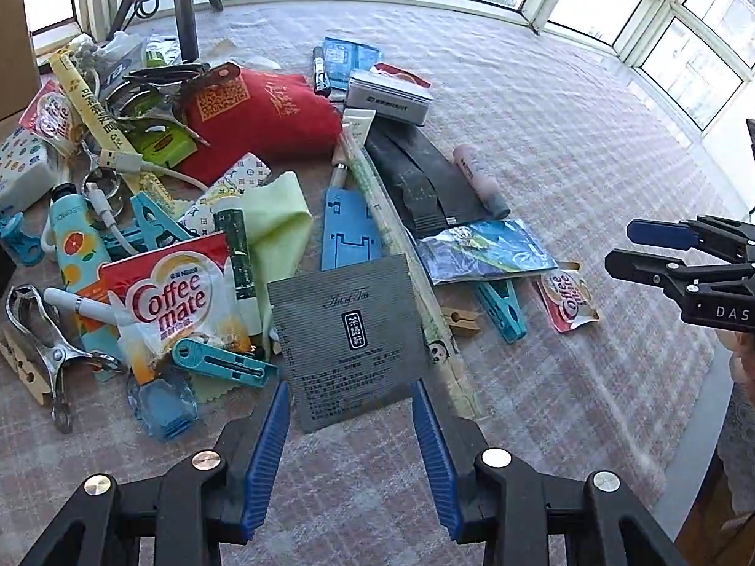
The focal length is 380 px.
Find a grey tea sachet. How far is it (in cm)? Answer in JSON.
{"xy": [349, 338], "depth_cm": 18.0}
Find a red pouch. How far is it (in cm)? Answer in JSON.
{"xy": [260, 111], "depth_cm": 22.0}
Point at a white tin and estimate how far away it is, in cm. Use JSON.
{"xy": [389, 96], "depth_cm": 26.3}
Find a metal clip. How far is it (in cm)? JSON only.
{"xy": [51, 345], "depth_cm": 14.6}
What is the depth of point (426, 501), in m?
0.168
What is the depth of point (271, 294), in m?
0.169
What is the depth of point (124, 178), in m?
0.199
